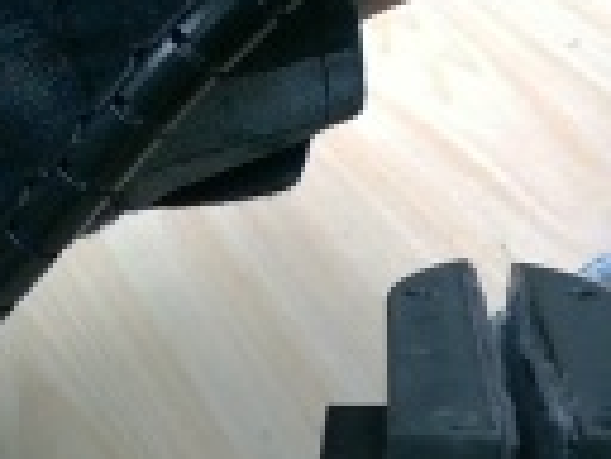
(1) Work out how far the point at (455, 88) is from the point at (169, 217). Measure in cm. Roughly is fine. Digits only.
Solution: 12
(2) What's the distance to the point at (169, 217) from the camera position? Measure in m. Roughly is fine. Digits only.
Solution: 0.33
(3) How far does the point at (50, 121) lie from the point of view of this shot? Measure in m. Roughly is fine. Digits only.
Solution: 0.16
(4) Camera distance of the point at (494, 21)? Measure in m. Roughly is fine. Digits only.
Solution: 0.42
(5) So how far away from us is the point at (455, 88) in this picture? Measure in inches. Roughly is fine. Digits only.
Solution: 15
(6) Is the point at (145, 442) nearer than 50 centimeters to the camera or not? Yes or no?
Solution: Yes.
